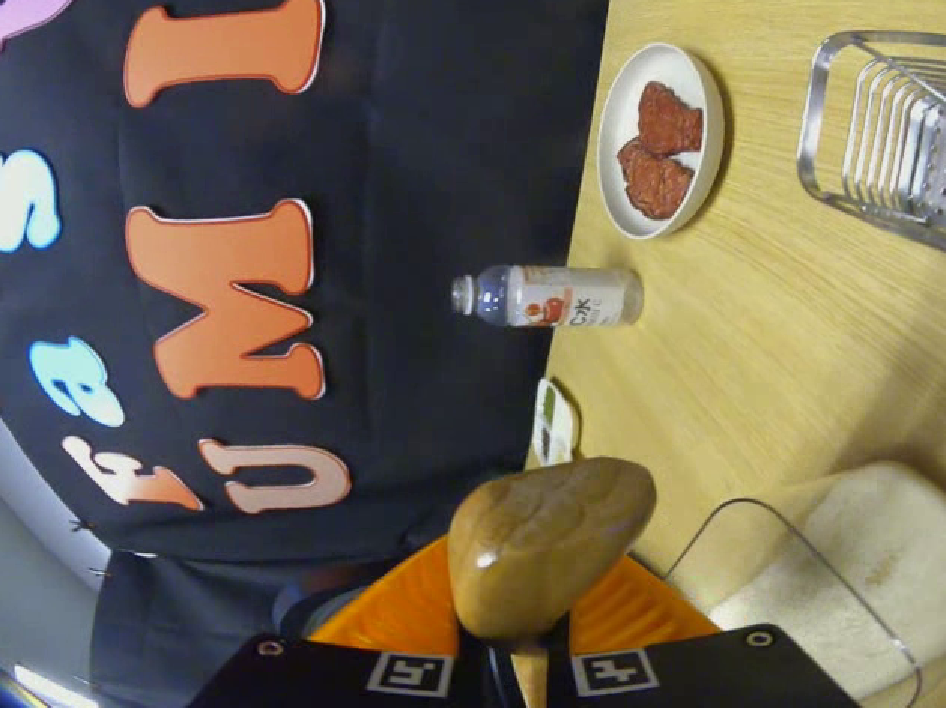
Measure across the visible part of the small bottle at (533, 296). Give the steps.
Real size ≈ 18.4 cm
Endpoints: (451, 296), (641, 296)
Size in pixels = 641 - 451 = 190 px
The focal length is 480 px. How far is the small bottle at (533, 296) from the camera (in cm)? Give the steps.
Distance = focal length * real size / size in pixels = 480 * 18.4 / 190 = 46.5 cm
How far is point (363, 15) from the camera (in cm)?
49.3
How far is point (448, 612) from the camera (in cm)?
8.8
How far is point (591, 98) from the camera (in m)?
0.607
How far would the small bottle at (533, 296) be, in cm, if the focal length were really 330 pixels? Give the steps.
Distance = focal length * real size / size in pixels = 330 * 18.4 / 190 = 32.0 cm
